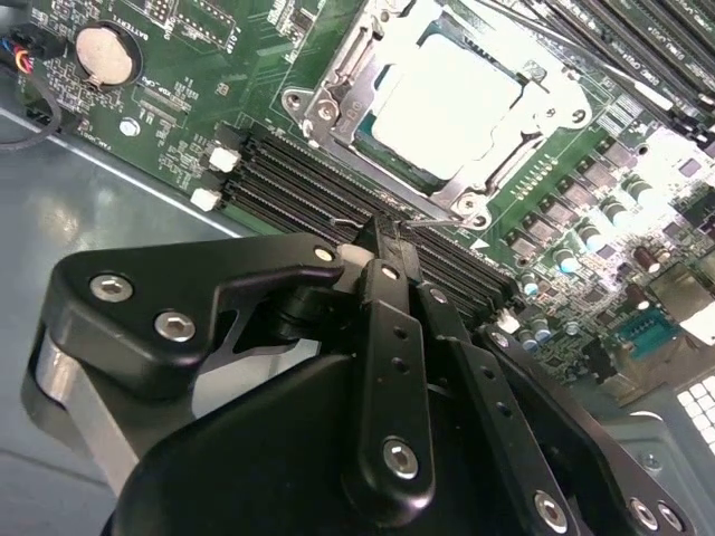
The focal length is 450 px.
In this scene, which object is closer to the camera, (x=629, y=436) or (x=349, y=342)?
(x=349, y=342)

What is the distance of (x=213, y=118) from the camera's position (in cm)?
17.7

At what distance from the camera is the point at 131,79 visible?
0.546 feet

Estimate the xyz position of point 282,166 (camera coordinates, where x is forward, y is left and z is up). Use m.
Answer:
(0.185, 0.030, 0.041)

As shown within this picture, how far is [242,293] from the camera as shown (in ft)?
0.292

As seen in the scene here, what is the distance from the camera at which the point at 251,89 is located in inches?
6.67

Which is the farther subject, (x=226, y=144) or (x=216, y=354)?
(x=226, y=144)

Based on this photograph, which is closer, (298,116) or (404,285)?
(404,285)

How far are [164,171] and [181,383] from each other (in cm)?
14.7

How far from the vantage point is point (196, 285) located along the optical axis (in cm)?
8.0

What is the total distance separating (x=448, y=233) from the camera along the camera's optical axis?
0.664 feet

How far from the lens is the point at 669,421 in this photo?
0.652 ft

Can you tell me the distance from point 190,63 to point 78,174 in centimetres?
6.3

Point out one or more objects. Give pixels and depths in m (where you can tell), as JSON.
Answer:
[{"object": "cpu cover", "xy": [342, 63], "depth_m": 0.157}, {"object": "thin wire locking lever", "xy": [441, 222]}, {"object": "coin battery", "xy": [103, 54], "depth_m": 0.159}]

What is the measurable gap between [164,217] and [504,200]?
14.4 cm

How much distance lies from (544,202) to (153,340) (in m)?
0.170

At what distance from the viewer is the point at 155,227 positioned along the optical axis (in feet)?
0.587

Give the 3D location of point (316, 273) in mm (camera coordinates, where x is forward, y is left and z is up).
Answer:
(104, 9, -2)
